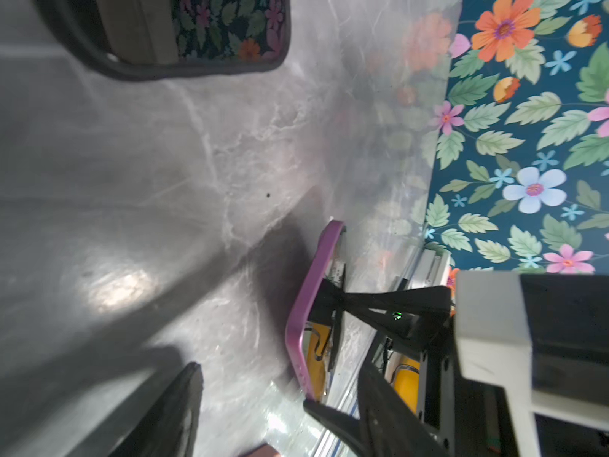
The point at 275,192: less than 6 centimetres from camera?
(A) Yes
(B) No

(B) No

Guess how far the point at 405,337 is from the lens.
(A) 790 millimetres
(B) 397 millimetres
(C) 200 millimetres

(C) 200 millimetres

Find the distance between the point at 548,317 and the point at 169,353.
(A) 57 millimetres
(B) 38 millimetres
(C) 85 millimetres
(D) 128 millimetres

(D) 128 millimetres

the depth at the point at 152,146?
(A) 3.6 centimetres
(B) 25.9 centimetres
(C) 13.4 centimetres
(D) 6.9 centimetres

(D) 6.9 centimetres

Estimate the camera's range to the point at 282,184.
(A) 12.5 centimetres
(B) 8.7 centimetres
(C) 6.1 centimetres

(A) 12.5 centimetres

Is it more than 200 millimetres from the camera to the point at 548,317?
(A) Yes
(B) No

(B) No

